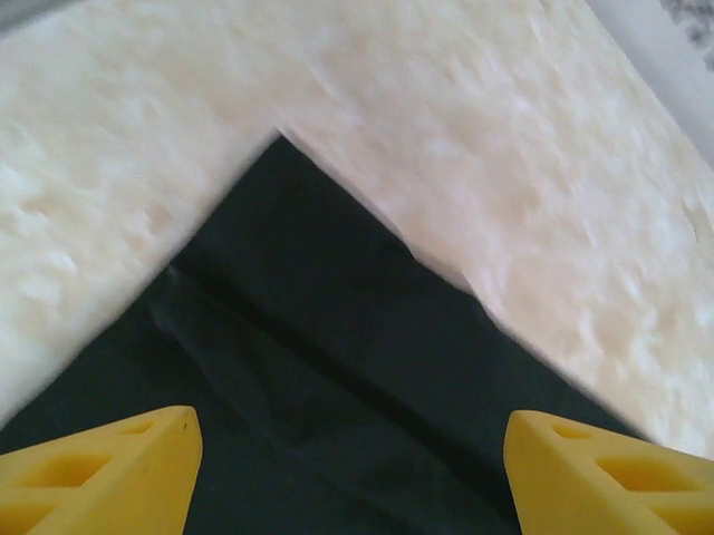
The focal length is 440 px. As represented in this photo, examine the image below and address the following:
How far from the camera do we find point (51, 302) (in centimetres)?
18.7

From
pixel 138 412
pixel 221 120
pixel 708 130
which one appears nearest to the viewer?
pixel 138 412

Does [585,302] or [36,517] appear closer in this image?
[36,517]

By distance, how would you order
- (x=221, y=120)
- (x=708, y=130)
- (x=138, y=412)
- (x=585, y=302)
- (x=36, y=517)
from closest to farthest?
(x=36, y=517)
(x=138, y=412)
(x=221, y=120)
(x=585, y=302)
(x=708, y=130)

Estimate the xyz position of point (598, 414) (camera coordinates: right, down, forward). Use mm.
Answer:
(161, 92, 280)

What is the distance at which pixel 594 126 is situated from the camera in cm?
32.9

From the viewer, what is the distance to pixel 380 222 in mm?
250

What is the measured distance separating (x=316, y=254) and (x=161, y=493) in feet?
0.535

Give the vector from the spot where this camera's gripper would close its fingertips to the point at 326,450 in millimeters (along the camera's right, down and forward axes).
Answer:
(-12, 53, 118)

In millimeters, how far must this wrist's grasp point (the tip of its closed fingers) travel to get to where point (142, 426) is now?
42

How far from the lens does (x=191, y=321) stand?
204 millimetres

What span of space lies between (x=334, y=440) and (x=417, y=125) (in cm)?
18.9

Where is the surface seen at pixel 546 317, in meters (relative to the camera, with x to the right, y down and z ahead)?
(0.126, 0.029, 0.280)

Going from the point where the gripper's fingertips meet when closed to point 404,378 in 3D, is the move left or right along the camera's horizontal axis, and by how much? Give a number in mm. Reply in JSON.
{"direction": "right", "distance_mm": 29}

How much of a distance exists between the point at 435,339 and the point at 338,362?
0.193 ft

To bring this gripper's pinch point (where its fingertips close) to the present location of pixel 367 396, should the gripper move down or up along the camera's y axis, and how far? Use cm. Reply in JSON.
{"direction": "down", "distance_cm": 3.0}

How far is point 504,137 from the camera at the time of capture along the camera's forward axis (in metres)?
0.296

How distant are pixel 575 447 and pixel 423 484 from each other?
173mm

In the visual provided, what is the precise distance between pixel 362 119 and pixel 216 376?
0.538 feet

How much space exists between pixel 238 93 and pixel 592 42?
0.292 m

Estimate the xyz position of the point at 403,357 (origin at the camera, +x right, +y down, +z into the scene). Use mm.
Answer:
(29, 46, 237)

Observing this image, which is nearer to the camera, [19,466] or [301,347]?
[19,466]

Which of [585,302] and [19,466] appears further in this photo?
[585,302]

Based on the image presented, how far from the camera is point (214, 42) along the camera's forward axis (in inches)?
9.25

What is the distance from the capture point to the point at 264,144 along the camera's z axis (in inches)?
9.22

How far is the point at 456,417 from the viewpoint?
24.1 cm

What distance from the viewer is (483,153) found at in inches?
11.28
